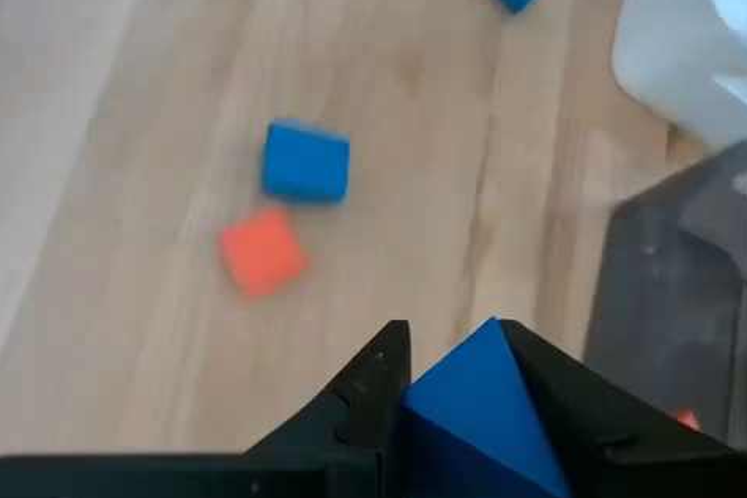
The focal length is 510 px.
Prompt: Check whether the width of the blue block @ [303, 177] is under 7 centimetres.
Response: yes

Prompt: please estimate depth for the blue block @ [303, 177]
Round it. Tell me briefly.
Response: Seen from the camera, the blue block @ [303, 177] lies at a depth of 22 centimetres.

